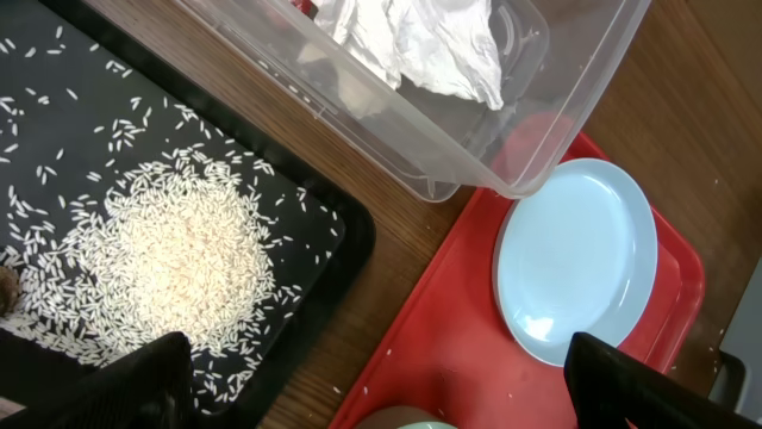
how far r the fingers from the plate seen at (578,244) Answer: Approximately 320 millimeters.
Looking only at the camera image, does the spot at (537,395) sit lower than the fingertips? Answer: Yes.
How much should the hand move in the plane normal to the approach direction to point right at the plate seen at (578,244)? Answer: 183 millimeters right; 109 millimeters down.
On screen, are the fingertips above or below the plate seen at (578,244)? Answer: Below.
